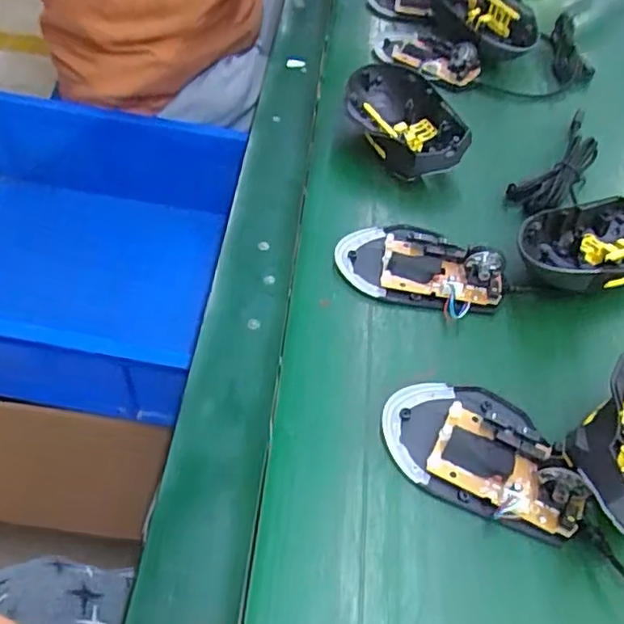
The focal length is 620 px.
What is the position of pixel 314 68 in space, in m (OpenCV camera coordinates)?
(0.003, -0.227, 0.576)

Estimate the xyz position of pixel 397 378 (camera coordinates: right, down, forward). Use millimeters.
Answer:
(50, 39, 361)

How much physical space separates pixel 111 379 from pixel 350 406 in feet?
1.24

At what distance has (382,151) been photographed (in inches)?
18.54

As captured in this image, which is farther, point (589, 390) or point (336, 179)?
point (336, 179)

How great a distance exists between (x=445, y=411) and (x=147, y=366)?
356mm

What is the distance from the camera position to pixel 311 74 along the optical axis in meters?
0.58

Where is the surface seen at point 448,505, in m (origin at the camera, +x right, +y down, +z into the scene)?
(0.070, 0.099, 0.316)

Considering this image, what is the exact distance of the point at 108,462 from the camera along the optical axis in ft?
2.89

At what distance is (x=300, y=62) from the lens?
1.894 feet

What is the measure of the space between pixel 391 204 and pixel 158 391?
1.098 ft

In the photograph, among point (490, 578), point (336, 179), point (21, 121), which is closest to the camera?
point (490, 578)

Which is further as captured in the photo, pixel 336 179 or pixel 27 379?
pixel 27 379

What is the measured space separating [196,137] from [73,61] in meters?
0.18

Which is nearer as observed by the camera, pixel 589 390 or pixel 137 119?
pixel 589 390

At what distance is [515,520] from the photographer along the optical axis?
0.31 m

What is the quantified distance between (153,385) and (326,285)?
0.31m

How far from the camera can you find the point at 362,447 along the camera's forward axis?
0.34 m

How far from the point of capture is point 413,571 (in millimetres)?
300

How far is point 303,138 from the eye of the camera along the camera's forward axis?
510 millimetres

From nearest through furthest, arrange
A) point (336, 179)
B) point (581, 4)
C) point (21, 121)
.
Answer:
point (336, 179) < point (581, 4) < point (21, 121)

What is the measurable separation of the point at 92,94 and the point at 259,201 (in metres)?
0.52

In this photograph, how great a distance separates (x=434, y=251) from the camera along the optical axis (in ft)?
1.37
